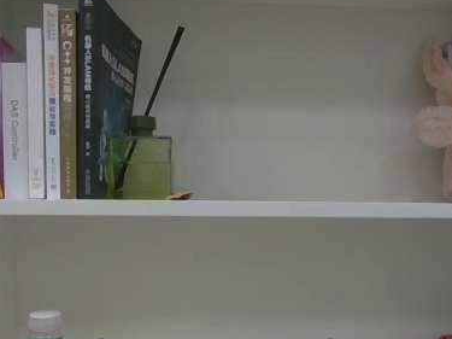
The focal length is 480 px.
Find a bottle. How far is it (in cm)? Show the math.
Pixel: (43, 323)
Opposite edges: (29, 336), (62, 336)
Size in the image = 62 - 29 = 33 px
Actual size ≈ 3.9 cm
Depth = focal length * actual size / size in the image = 480 * 3.9 / 33 = 56.7 cm
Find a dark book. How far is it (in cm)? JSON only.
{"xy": [109, 45], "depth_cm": 63.2}
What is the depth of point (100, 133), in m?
0.614
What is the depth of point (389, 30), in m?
0.789
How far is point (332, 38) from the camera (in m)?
0.785
